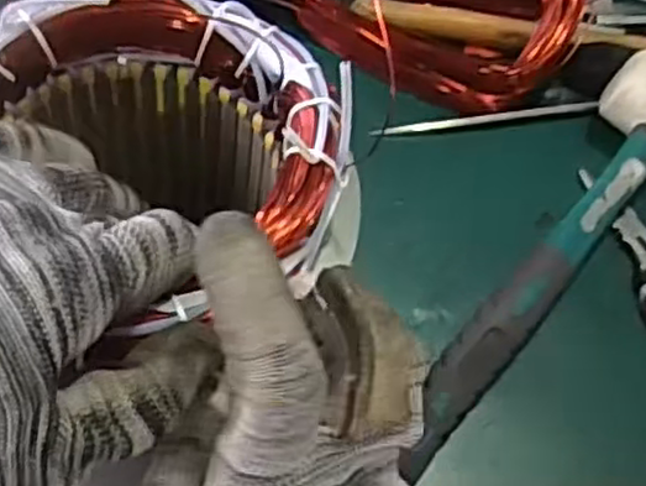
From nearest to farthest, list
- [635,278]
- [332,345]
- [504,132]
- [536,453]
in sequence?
[332,345], [536,453], [635,278], [504,132]

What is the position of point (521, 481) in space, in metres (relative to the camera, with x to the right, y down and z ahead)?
(0.091, 0.110, 0.410)

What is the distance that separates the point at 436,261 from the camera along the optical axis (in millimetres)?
466

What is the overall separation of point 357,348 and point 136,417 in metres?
0.059

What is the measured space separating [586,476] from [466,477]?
2.30 inches

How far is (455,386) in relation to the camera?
0.400 meters

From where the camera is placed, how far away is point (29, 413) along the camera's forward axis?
19.5 cm

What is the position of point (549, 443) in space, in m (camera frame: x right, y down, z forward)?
(0.106, 0.095, 0.419)

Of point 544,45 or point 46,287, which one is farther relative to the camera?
point 544,45

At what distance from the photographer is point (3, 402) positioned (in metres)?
0.191

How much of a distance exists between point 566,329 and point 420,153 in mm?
131

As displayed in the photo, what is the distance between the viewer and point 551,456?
1.367 ft

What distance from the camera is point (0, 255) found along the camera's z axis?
0.653ft

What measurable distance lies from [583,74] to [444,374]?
9.19 inches

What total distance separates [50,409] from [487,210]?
328 mm

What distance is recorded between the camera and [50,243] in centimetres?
20.5

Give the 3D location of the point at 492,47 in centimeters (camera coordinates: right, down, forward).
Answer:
(10.3, -12.1, 53.0)

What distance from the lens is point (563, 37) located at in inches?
19.71

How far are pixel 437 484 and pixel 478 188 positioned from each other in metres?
0.173

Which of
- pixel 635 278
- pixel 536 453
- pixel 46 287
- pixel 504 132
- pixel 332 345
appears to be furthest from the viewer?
pixel 504 132

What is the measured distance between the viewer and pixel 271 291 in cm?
19.5

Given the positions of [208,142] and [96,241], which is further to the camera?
[208,142]

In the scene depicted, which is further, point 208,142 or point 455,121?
point 455,121
